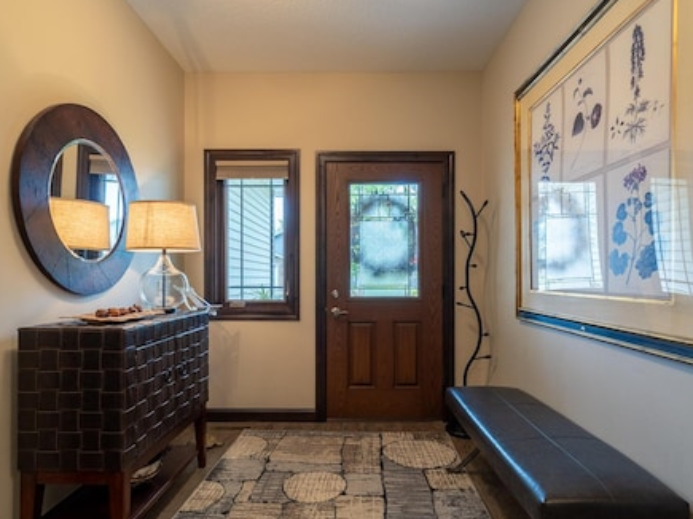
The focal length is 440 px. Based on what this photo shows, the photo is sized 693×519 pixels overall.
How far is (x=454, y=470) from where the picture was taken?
2.52m

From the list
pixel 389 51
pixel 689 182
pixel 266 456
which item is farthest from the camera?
pixel 389 51

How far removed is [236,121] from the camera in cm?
362

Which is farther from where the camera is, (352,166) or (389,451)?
(352,166)

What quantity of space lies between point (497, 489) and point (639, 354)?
4.06 feet

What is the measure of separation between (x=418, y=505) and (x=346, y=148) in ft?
8.54

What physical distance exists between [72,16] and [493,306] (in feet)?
10.1

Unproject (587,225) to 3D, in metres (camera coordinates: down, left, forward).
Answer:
(-0.15, -1.05, 1.90)

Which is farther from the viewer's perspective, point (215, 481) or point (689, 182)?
point (215, 481)

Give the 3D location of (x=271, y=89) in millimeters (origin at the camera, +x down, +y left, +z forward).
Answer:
(-1370, 608, 3630)

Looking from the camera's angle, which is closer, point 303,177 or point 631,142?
point 631,142

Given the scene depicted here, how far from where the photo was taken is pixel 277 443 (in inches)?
118

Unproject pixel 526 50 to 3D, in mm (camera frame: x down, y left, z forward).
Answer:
(-1267, -1096, 2709)

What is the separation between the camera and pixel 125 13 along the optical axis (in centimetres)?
275

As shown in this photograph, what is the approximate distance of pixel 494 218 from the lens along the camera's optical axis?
3.27 m

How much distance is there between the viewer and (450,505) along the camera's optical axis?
2152 mm

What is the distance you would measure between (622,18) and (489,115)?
67.3 inches

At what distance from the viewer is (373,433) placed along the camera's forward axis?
10.4 ft

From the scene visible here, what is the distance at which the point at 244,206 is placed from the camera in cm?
361

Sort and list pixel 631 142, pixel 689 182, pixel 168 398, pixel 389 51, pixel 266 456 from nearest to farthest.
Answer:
pixel 689 182
pixel 631 142
pixel 168 398
pixel 266 456
pixel 389 51

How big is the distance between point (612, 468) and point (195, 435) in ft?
8.16

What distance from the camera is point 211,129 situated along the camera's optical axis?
362cm

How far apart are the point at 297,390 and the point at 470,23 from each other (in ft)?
9.68
